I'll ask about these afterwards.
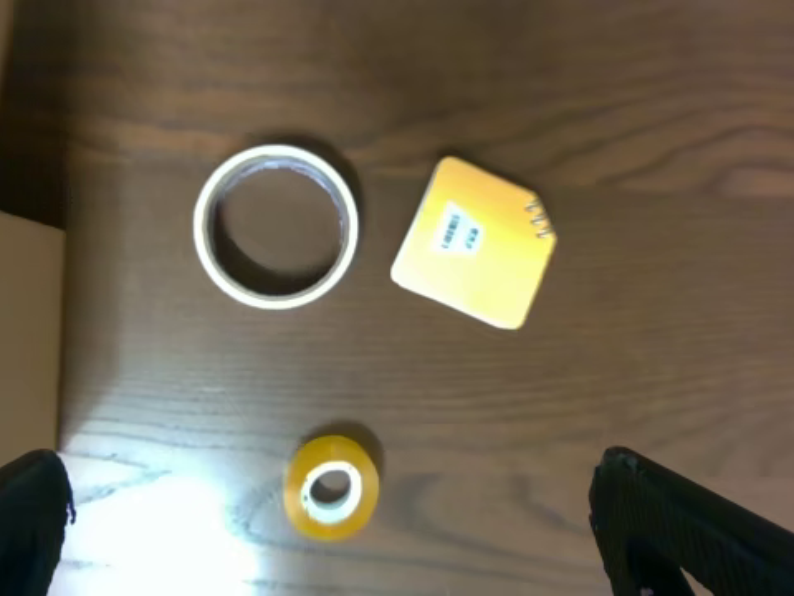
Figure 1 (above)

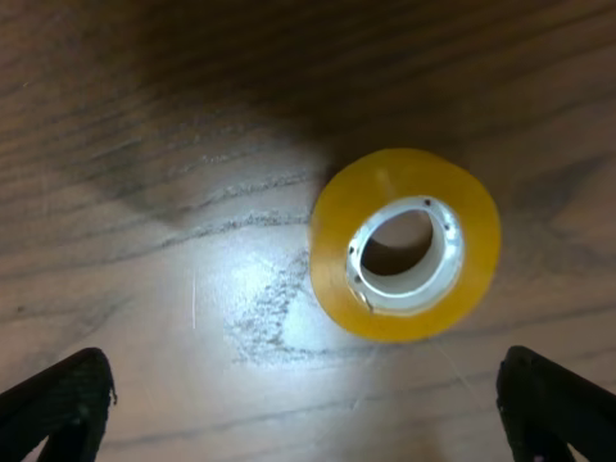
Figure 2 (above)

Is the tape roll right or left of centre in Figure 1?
left

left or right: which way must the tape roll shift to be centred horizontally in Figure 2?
left

